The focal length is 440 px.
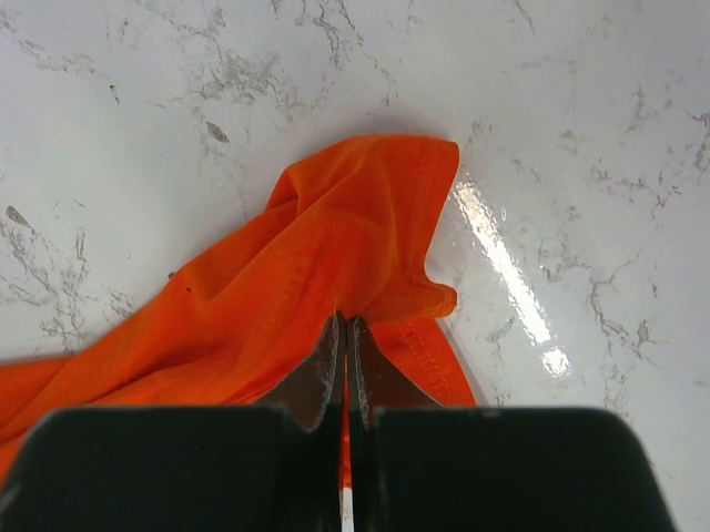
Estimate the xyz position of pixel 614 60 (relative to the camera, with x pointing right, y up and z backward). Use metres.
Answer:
(0.109, 0.087, -0.179)

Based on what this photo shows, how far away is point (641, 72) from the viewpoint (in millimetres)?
179

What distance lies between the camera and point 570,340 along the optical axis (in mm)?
213

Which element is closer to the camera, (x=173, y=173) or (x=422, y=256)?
(x=422, y=256)

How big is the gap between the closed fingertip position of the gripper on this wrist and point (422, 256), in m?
0.052

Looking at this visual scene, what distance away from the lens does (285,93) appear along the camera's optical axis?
0.659 ft

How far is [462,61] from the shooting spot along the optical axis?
0.615 ft

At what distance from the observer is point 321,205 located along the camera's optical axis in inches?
6.92

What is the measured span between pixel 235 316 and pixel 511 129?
152mm

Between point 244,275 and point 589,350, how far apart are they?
0.561 ft

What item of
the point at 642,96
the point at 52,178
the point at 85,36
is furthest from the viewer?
the point at 52,178

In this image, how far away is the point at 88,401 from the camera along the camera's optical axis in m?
0.240

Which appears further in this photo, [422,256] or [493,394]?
[493,394]

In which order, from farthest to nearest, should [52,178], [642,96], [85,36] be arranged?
[52,178]
[85,36]
[642,96]

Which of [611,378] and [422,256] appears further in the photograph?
[611,378]

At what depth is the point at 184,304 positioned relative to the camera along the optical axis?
214 millimetres

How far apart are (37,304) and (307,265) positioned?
180 millimetres

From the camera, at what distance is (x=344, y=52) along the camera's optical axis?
193 millimetres

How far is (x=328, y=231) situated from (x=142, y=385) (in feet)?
0.443

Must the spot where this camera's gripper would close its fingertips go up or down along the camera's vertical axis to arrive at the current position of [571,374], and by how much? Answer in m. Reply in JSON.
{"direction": "down", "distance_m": 0.033}

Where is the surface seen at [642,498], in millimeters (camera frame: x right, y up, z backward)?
(20, -16, -30)

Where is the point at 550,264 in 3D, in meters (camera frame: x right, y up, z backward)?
(0.094, 0.001, -0.205)

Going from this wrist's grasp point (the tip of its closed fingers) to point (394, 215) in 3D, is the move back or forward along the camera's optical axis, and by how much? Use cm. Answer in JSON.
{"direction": "forward", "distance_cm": 3.0}

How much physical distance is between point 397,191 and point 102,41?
0.161 meters

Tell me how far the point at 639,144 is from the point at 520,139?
0.050m

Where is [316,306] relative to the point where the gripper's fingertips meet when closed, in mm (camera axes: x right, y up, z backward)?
(-14, 4, -41)

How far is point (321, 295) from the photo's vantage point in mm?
187
